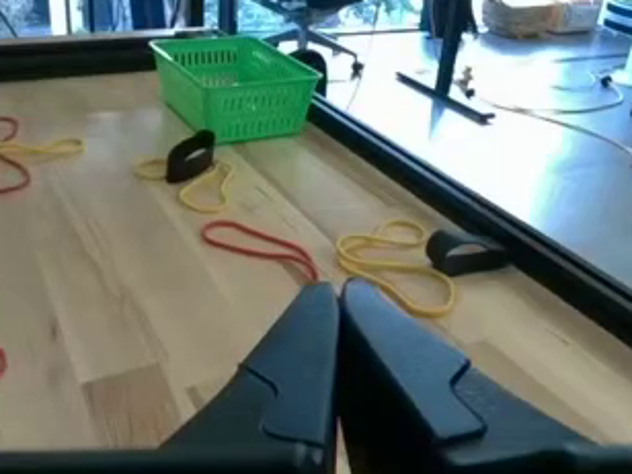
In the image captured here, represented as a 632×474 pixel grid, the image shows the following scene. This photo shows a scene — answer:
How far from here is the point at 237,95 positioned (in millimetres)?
536

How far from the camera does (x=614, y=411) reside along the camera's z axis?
331mm

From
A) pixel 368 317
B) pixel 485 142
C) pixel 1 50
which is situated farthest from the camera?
pixel 485 142

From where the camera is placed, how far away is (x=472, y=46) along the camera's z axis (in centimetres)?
458.9

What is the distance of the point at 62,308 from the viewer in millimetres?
352

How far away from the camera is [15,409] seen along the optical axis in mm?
290

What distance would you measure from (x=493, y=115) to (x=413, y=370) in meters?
3.426

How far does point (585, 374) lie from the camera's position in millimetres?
351

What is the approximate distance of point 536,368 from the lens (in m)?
0.352

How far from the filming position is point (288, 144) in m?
0.580

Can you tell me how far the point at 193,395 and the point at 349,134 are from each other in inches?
12.97

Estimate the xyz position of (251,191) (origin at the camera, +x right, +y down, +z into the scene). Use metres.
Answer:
(-0.049, -0.034, 0.494)

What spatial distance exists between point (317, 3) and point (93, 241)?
325.5 cm

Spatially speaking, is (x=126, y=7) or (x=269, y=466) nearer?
(x=269, y=466)

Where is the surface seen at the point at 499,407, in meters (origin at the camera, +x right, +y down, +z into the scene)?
(0.018, 0.017, 0.067)

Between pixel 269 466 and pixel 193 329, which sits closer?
pixel 269 466

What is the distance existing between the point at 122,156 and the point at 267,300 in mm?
222

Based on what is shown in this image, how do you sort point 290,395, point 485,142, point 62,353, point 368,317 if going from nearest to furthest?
1. point 290,395
2. point 368,317
3. point 62,353
4. point 485,142

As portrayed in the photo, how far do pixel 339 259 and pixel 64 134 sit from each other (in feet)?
0.938

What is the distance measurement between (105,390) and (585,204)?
8.335 ft

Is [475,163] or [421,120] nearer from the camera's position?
[475,163]

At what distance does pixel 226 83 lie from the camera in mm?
677

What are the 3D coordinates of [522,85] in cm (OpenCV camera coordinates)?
(118.0, -87.6, 383.6)
